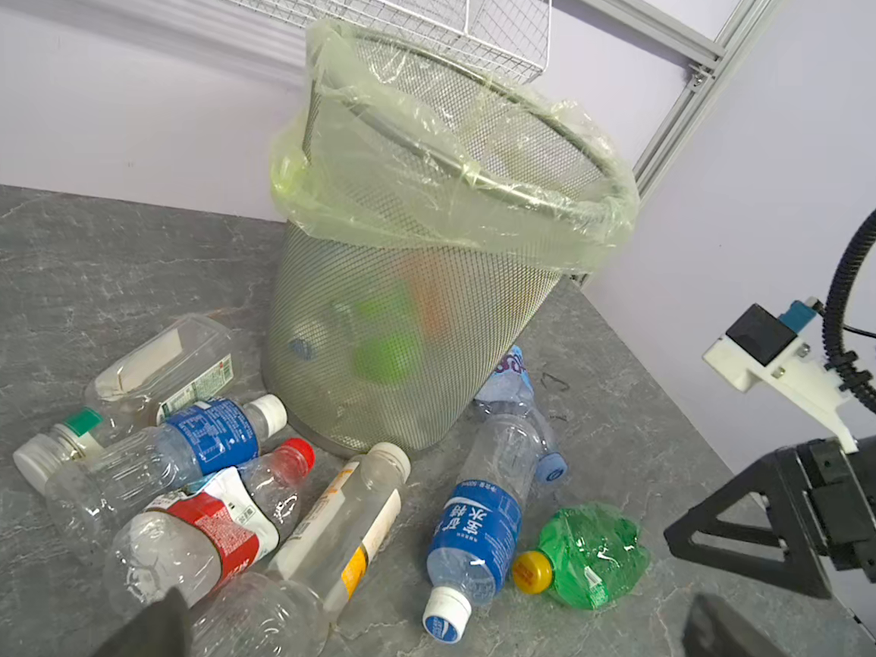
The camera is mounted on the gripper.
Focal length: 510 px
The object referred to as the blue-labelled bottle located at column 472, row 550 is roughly 0.208 meters long.
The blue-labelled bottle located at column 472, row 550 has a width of 0.064 meters.
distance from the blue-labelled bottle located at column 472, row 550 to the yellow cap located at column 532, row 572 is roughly 0.065 meters
